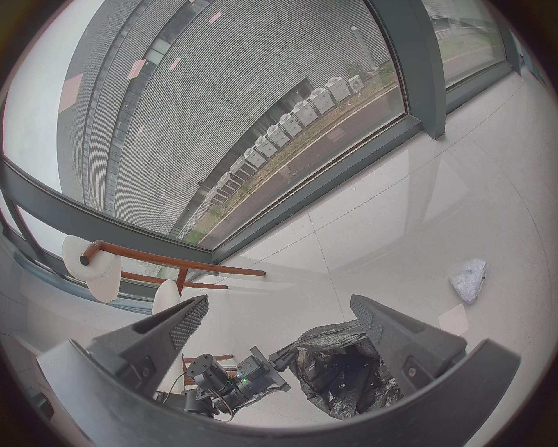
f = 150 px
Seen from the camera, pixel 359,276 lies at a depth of 456 millimeters.
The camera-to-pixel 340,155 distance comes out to 593 millimeters.
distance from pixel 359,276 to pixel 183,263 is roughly 603 millimeters
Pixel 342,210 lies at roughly 579 millimeters from the camera.
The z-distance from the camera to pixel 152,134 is 380 millimeters.
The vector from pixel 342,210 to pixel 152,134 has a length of 765 millimeters.
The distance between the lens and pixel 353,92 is 384 millimeters.
